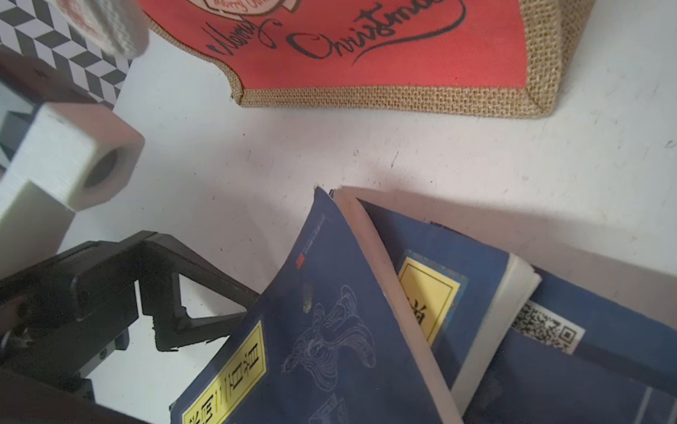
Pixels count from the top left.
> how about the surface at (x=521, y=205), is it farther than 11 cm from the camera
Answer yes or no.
yes
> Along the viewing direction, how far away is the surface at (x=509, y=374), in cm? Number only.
10.9
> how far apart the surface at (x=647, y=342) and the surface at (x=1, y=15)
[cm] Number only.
69.4
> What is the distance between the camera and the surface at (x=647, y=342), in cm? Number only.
9.2
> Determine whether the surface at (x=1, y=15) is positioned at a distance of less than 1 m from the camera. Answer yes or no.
yes
